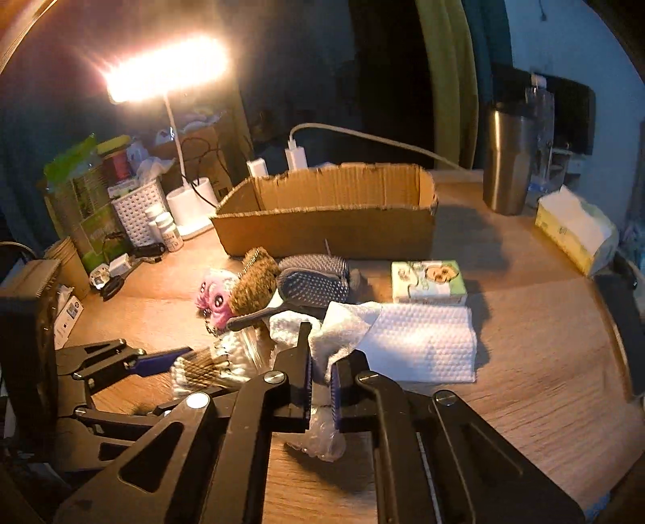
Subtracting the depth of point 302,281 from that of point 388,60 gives 447 mm.
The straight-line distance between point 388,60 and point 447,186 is 632 mm.
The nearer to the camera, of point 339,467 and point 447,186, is point 339,467.
